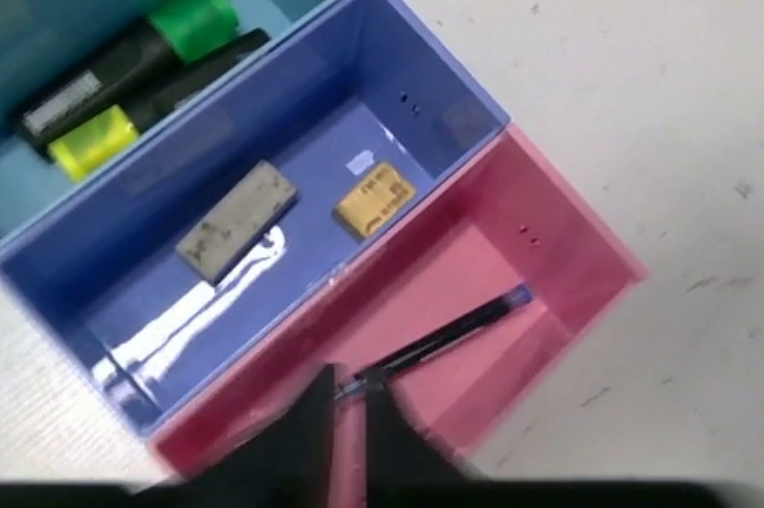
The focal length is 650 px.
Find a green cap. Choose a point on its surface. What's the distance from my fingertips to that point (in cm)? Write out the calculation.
Where the fingertips would meet: pixel (350, 380), depth ~ 14.9 cm
Green cap: pixel (196, 19), depth ~ 27.9 cm
Ahead = object depth - fingertip depth = 27.9 - 14.9 = 13.0 cm
Right of the fingertips ~ -7.1 cm
Down from the fingertips ~ -14.1 cm
Total distance = sqrt(ahead**2 + right**2 + down**2) = sqrt(13.0**2 + (-7.1)**2 + (-14.1)**2) = 20.5 cm
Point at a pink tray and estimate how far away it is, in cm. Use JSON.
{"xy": [507, 224], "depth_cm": 27.9}
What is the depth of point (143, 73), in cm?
27.3
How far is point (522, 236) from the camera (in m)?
0.276
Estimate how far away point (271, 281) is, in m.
0.282
